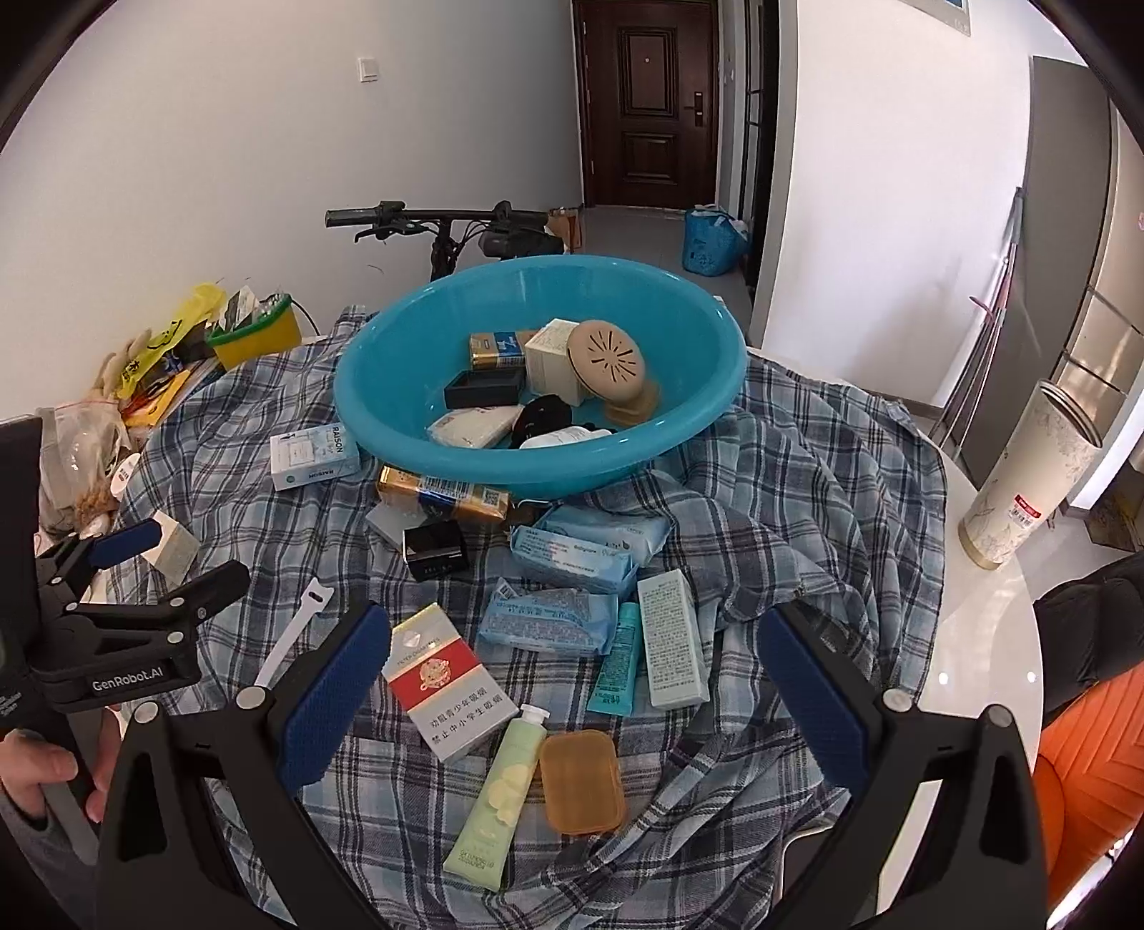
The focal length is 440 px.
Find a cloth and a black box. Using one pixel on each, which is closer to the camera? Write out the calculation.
Cloth: pixel (812, 492), depth ~ 31.9 cm
Black box: pixel (435, 550), depth ~ 28.6 cm
Compare the depths: 28.6 < 31.9
Answer: black box
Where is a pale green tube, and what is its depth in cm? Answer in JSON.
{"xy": [526, 737], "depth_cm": 21.0}
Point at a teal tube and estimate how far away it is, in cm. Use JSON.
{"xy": [613, 692], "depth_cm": 23.3}
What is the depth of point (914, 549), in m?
0.283
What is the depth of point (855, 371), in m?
1.473
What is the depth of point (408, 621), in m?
0.253
